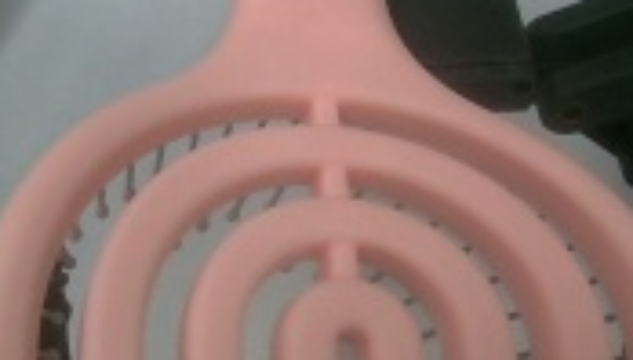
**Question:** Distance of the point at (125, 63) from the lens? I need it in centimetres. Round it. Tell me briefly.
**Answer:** Roughly 25 centimeters from the viewpoint.

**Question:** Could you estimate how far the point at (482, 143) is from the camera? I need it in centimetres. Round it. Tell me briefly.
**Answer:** 9 centimeters, roughly.

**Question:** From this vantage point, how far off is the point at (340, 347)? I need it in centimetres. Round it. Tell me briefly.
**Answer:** The point at (340, 347) sits about 8 centimeters away.

